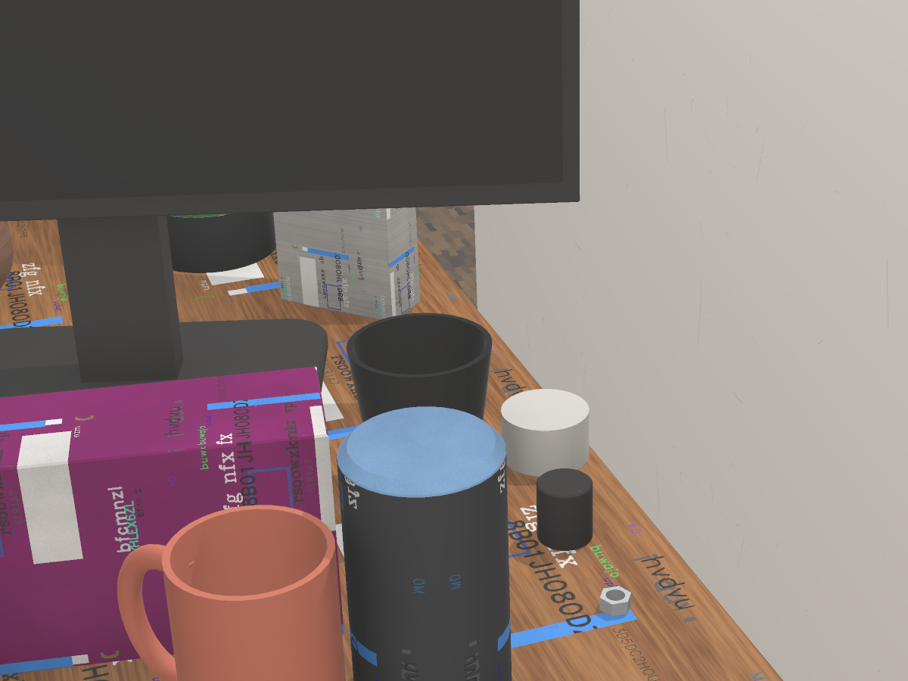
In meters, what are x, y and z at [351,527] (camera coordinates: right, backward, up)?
(-0.040, -0.632, -0.072)

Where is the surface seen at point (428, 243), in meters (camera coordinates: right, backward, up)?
(-0.054, -3.498, 0.207)

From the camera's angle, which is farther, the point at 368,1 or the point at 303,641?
the point at 368,1

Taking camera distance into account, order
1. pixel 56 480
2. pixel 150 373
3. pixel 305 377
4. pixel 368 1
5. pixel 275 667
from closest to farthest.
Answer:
pixel 275 667 < pixel 56 480 < pixel 305 377 < pixel 368 1 < pixel 150 373

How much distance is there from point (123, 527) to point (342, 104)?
275 millimetres

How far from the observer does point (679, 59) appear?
3.732ft

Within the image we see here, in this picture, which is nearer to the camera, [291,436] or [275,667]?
[275,667]

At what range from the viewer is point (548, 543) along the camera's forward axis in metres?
0.785

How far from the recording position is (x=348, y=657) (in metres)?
0.715

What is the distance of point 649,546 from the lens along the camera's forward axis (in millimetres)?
785

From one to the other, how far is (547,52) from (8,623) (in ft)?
1.272

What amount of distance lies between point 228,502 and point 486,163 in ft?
0.876

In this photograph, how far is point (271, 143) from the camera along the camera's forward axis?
34.10 inches

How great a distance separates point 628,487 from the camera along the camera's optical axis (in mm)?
1375

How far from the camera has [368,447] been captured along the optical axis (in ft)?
2.080

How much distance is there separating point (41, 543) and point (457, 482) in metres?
0.192

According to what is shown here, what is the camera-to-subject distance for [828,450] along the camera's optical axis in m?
1.025
